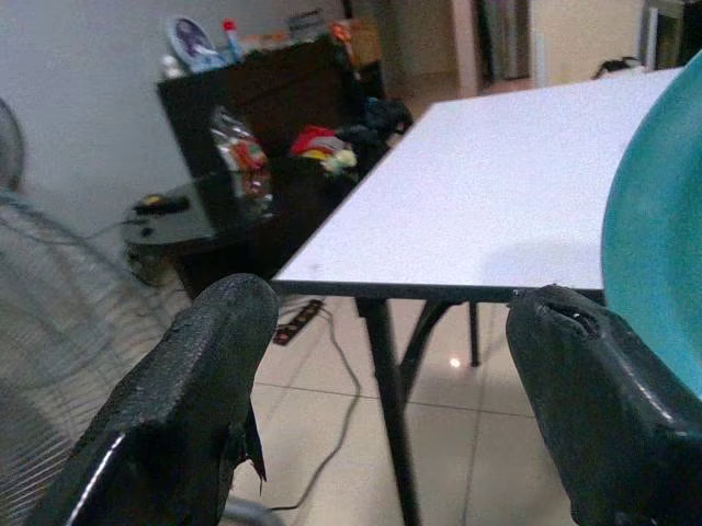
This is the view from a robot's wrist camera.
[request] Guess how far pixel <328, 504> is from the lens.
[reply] 84.0 cm.
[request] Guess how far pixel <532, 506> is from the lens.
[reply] 78.8 cm.
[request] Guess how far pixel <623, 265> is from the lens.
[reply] 19.0 cm.
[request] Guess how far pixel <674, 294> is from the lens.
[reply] 18.7 cm.
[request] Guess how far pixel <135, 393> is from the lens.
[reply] 6.1 cm.
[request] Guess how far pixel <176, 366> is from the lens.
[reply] 6.4 cm.
